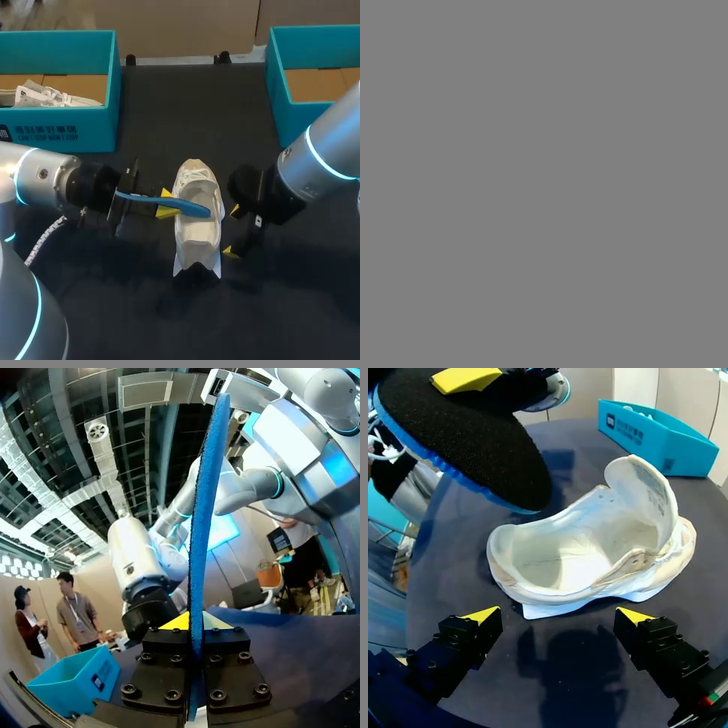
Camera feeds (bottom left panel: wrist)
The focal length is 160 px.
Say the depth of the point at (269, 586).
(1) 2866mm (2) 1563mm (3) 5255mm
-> 2
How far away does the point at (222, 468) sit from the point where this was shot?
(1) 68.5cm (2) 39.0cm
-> 2
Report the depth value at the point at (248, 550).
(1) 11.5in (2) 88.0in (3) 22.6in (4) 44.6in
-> 2
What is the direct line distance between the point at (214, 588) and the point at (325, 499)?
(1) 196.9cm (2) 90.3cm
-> 1
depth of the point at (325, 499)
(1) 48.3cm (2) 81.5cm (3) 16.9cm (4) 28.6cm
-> 4
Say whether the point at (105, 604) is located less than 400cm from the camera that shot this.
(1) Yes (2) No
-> 1
